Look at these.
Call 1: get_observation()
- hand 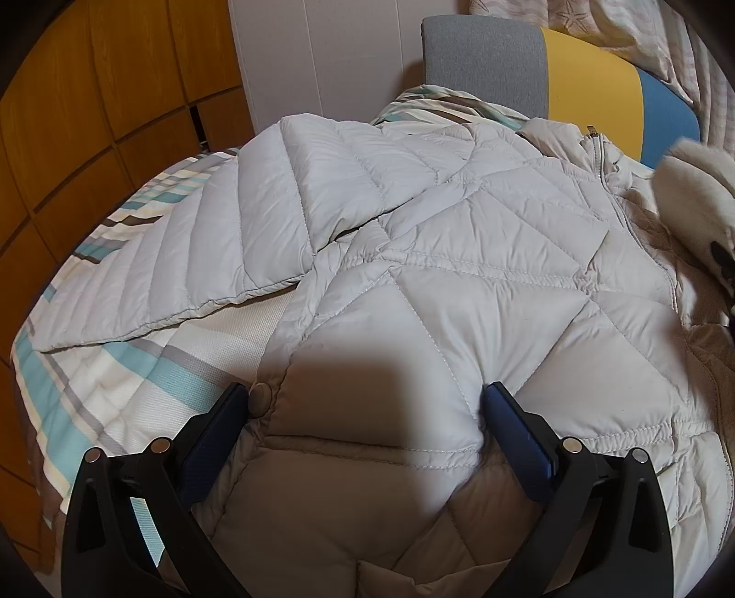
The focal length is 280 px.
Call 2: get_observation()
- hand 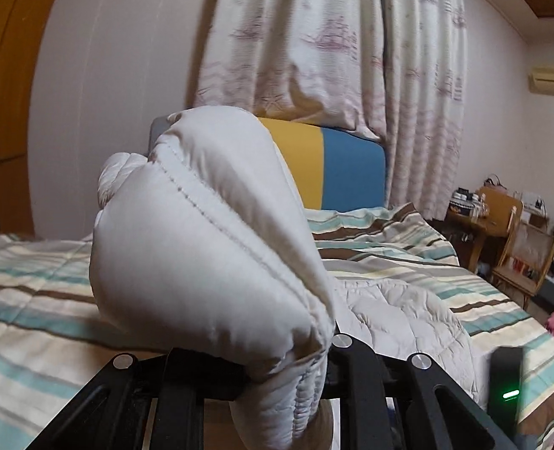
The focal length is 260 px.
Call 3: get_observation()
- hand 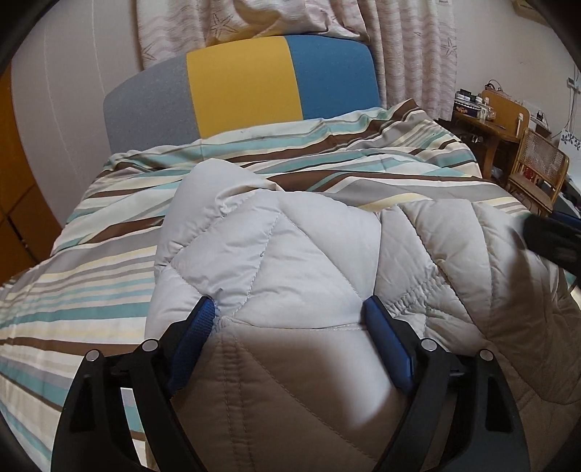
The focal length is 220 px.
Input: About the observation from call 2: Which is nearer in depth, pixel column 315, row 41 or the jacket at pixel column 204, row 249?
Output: the jacket at pixel column 204, row 249
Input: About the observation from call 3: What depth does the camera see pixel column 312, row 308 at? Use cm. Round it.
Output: 10 cm
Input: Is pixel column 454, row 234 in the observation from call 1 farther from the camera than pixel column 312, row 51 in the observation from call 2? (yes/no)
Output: no
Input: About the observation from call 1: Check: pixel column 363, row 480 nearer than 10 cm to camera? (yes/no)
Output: yes
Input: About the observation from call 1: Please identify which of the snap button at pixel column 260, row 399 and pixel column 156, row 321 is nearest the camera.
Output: the snap button at pixel column 260, row 399
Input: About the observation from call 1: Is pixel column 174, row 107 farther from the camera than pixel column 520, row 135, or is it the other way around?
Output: pixel column 174, row 107
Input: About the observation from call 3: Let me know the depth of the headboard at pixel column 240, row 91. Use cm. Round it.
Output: 64 cm
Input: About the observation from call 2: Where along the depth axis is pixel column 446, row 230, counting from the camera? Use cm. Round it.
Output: 159 cm
